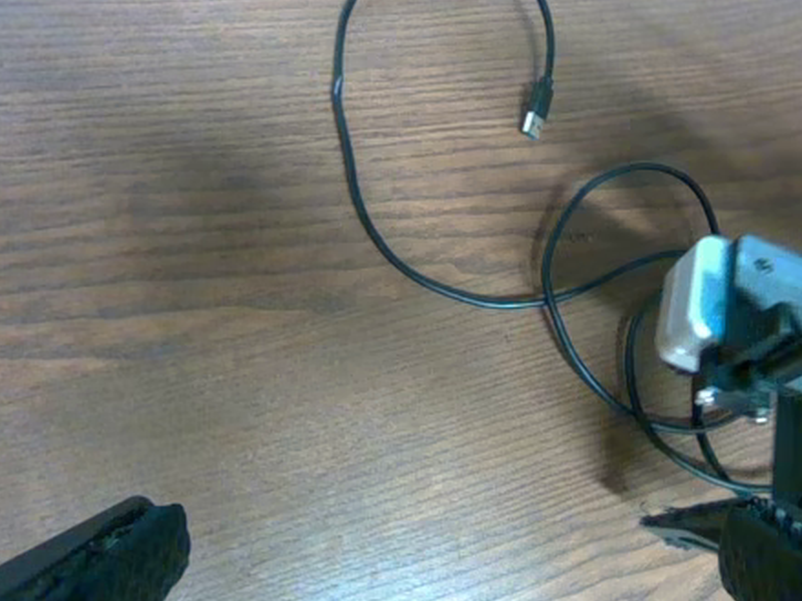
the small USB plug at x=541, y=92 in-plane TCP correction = Right: 49mm, up: 41mm.
